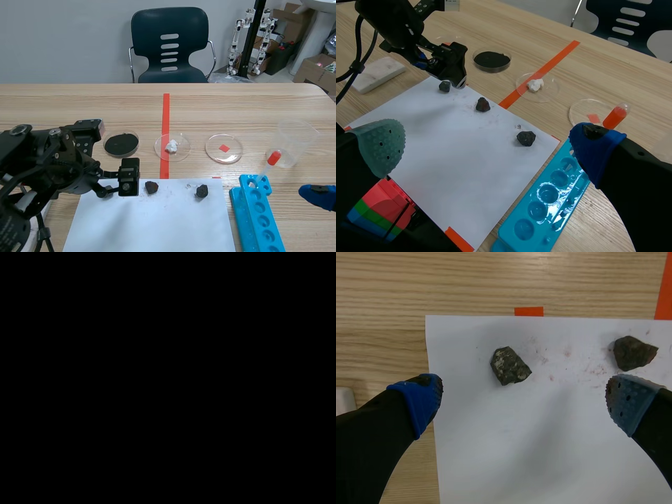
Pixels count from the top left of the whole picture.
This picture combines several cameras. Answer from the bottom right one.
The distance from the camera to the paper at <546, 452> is 17.3 centimeters.
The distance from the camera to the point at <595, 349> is 15.1 centimeters.
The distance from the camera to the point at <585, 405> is 16.3 centimeters.
